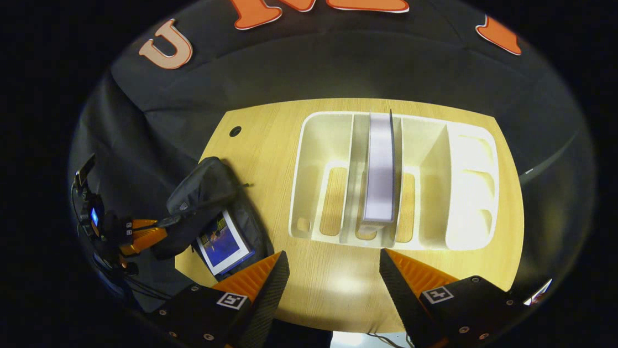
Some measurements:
Along the viewing direction, how far away is the surface at (444, 167) (inches)? Leave out the unit.
=> 9.1
Tell me the distance from the camera to the surface at (439, 242). Answer in inches. Leave out the unit.
=> 8.0
Is the surface at (264, 280) at less than 6in from the camera? True or false?
=> True.
How far off is the surface at (297, 139) from whoever took this picture (inches)? Leave out the unit.
=> 20.8
The surface at (444, 167) from the surface at (412, 179), distance (inches)? Leave out the unit.
=> 5.3
Estimate the camera's range to the surface at (374, 315). Answer in inches. Leave out the unit.
=> 10.0
How far away from the viewer does the surface at (364, 62) sit (inches)? Leave out the unit.
=> 13.0
